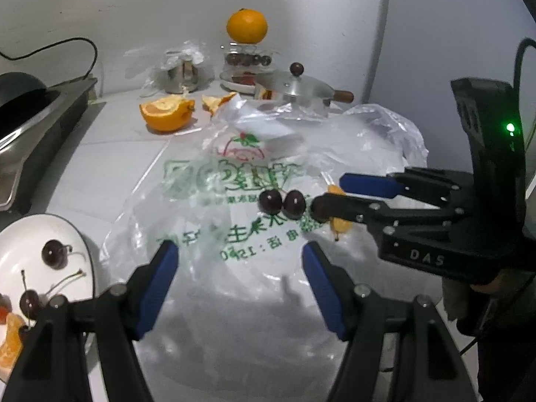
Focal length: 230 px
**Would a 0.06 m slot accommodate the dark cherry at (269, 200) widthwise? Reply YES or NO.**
YES.

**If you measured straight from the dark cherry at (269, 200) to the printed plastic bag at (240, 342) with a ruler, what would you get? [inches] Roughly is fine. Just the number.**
6

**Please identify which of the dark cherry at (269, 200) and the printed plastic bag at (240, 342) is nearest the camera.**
printed plastic bag

